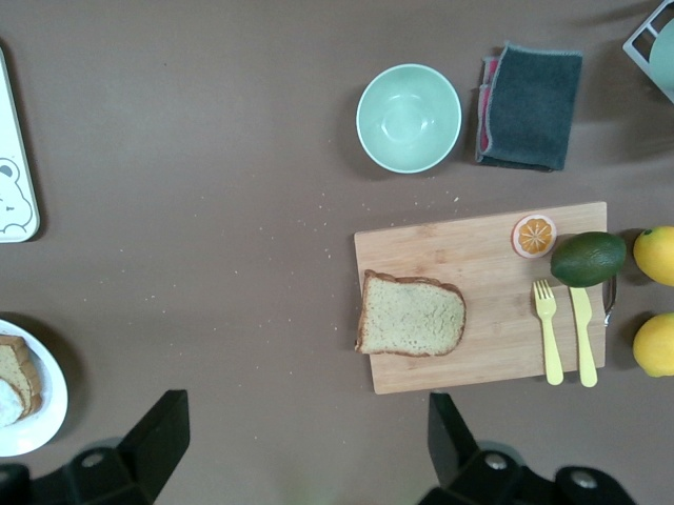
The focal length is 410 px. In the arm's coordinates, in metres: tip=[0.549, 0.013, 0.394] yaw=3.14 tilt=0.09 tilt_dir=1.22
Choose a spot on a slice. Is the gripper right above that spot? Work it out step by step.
Slice: pixel (413, 316)
Going straight down, the gripper lands at: (337, 240)
Offset right in the picture ≈ 0.101 m
Offset up in the picture ≈ -0.100 m
Picture right, in the arm's axes = (cos(yaw), sin(yaw)) = (cos(3.14), sin(3.14)) = (-1.000, 0.002)
Picture up, in the arm's axes = (-sin(yaw), cos(yaw)) = (-0.002, -1.000)
Move = offset right × picture right + offset up × picture up = 0.101 × (-1.000, 0.002) + (-0.100) × (-0.002, -1.000) = (-0.101, 0.100) m
Goal = tip + move = (0.549, 0.013) + (-0.101, 0.100) = (0.448, 0.113) m
Distance to move = √((-0.101)² + 0.100²) = 0.142 m
Lined up (within 0.02 m)? 0.142 ≥ 0.02, so no
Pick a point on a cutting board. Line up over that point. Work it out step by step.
Cutting board: pixel (467, 253)
Going straight down, the gripper lands at: (337, 240)
Offset right in the picture ≈ 0.172 m
Offset up in the picture ≈ -0.017 m
Picture right, in the arm's axes = (cos(yaw), sin(yaw)) = (cos(3.14), sin(3.14)) = (-1.000, 0.002)
Picture up, in the arm's axes = (-sin(yaw), cos(yaw)) = (-0.002, -1.000)
Move = offset right × picture right + offset up × picture up = 0.172 × (-1.000, 0.002) + (-0.017) × (-0.002, -1.000) = (-0.172, 0.017) m
Goal = tip + move = (0.549, 0.013) + (-0.172, 0.017) = (0.377, 0.030) m
Distance to move = √((-0.172)² + 0.017²) = 0.173 m
Already lined up (within 0.02 m)? 0.173 ≥ 0.02, so no
